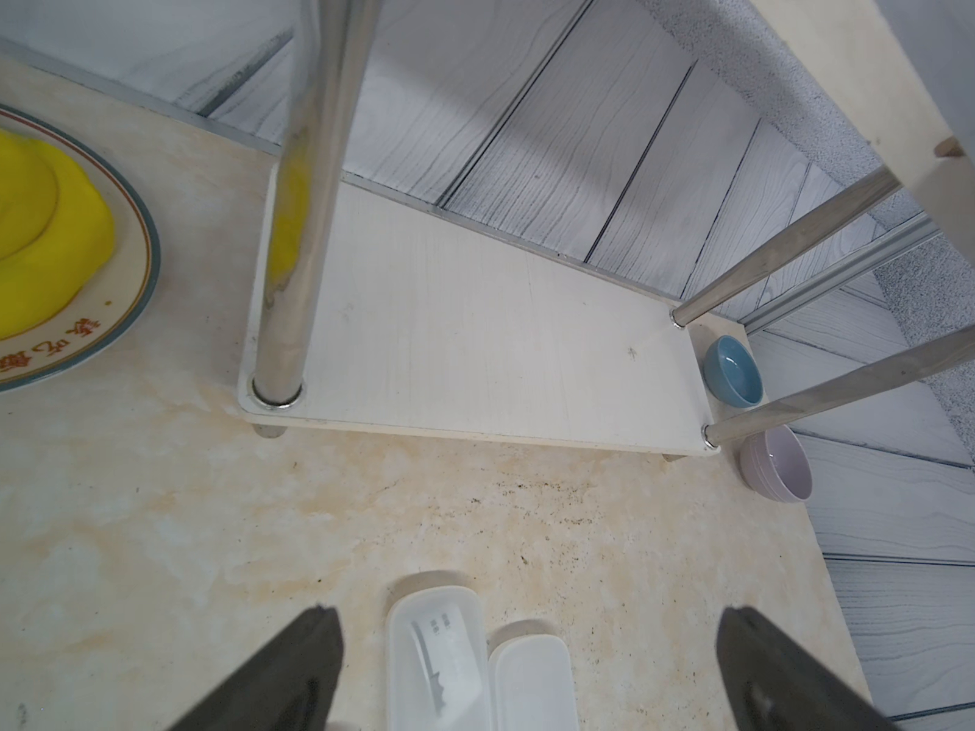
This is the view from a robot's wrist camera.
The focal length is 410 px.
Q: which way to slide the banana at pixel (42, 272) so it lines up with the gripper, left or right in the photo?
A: right
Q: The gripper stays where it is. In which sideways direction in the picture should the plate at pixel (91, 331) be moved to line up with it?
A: right
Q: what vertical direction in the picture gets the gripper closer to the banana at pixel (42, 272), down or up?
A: up
